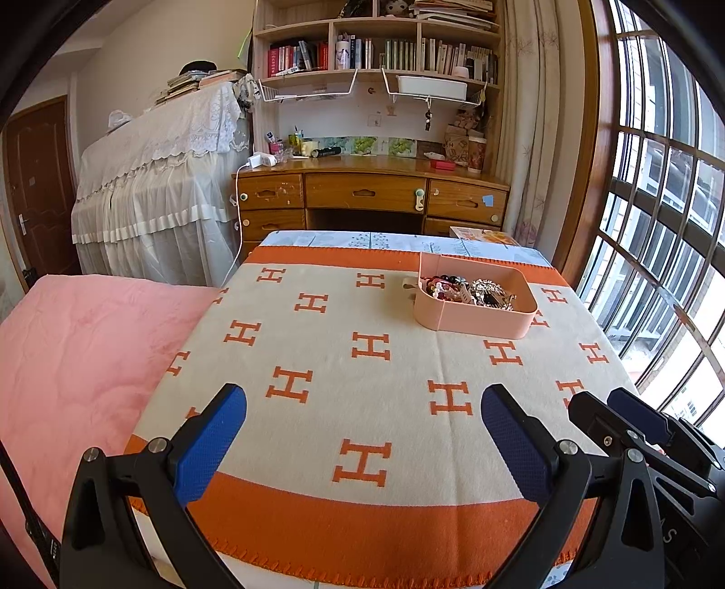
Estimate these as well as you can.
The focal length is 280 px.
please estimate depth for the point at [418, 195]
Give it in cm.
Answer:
Maybe 101.3 centimetres.
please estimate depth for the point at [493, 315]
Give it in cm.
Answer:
Maybe 32.9 centimetres.
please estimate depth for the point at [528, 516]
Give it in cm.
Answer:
Maybe 16.1 centimetres.
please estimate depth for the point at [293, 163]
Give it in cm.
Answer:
Maybe 111.4 centimetres.
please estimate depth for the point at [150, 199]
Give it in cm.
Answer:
Maybe 101.3 centimetres.
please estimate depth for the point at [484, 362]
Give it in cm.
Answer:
Maybe 31.4 centimetres.
